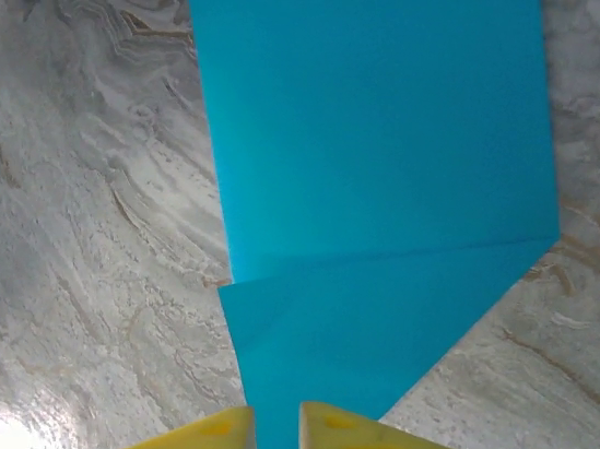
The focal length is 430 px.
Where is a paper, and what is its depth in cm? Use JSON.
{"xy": [379, 126], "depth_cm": 13.4}
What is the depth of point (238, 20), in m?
0.159
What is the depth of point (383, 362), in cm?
13.7
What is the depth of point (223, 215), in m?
0.165
